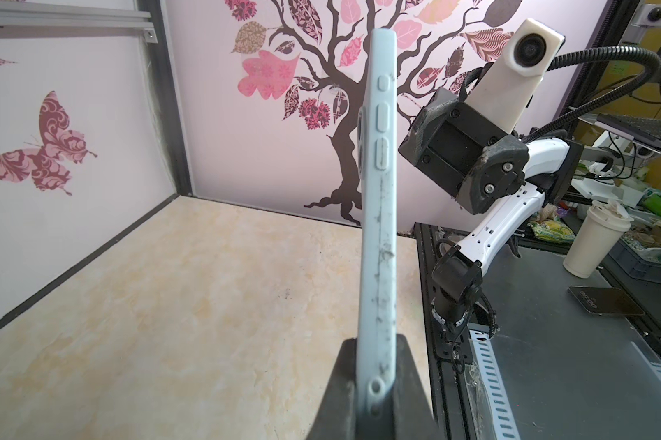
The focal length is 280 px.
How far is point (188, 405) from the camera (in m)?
0.40
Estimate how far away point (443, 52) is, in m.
0.66
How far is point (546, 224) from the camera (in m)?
0.95
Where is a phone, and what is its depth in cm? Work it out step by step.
Location: (374, 376)
Endpoints: (375, 426), (378, 29)
Size in the image = √((378 − 375)² + (426 − 29)²) = 397 px
True size ≈ 10.7 cm
Distance from the camera = focal length × true size / size in the image = 280 × 10.7 / 397 = 7.5 cm
